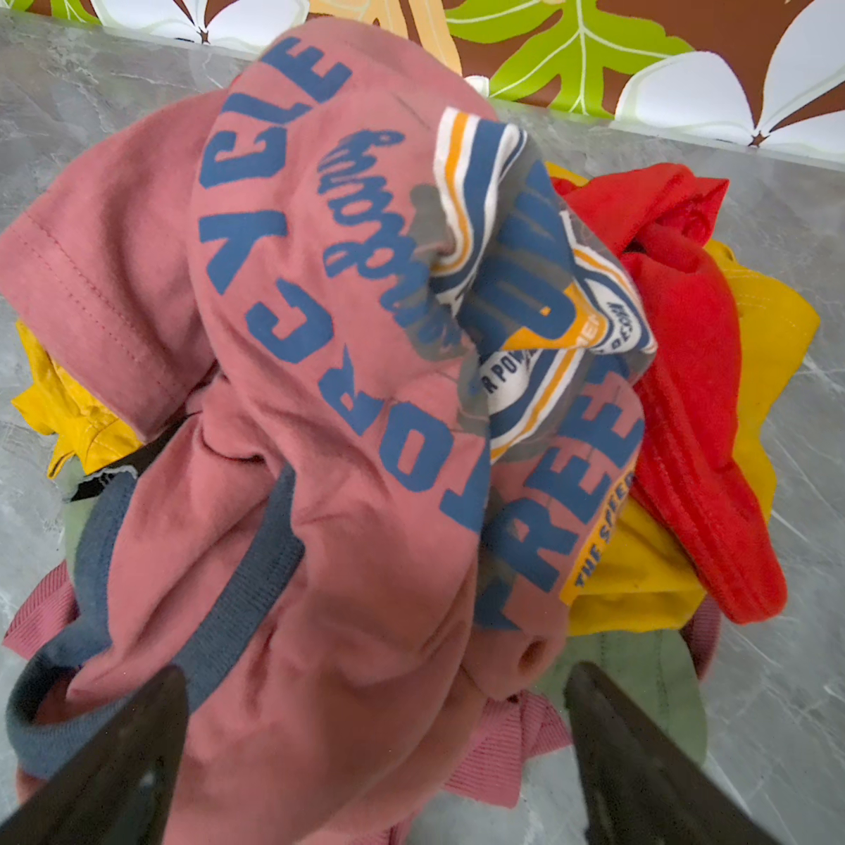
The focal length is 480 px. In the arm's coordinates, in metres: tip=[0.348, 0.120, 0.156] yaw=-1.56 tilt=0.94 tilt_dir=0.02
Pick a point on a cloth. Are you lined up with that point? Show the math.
Cloth: at (368, 262)
Spot straight below the gripper: (371, 688)
Offset right in the picture: about 0.001 m
Offset up in the picture: about 0.075 m
Picture right, in the arm's axes = (cos(yaw), sin(yaw)) = (cos(-1.56), sin(-1.56)) = (0.011, -1.000)
Picture up, in the arm's axes = (-sin(yaw), cos(yaw)) = (1.000, 0.011)
Move = offset right * picture right + offset up * picture up = 0.001 * (0.011, -1.000) + 0.075 * (1.000, 0.011) = (0.075, 0.000) m
Goal = tip + move = (0.348, 0.120) + (0.075, 0.000) = (0.423, 0.120) m
Distance to move = sqrt(0.075^2 + 0.000^2) = 0.075 m
Lined up (within 0.02 m)? 0.075 >= 0.02, so no
